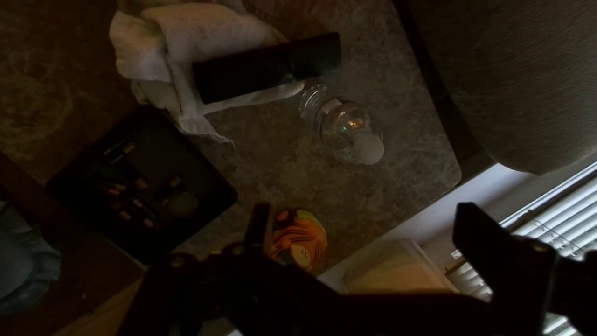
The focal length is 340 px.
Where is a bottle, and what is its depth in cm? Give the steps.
Position in the image: (336, 118)
Endpoints: (322, 142), (362, 107)
Size in pixels = sqrt((362 - 322)**2 + (142 - 107)**2) = 53 px
Physical size ~ 5.6 cm
Distance from the camera = focal length * physical size / size in pixels = 340 * 5.6 / 53 = 35.9 cm
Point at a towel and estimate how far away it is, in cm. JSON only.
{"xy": [183, 34], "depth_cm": 35.4}
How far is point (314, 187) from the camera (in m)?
0.554
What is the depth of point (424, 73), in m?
0.527
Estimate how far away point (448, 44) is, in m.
0.427
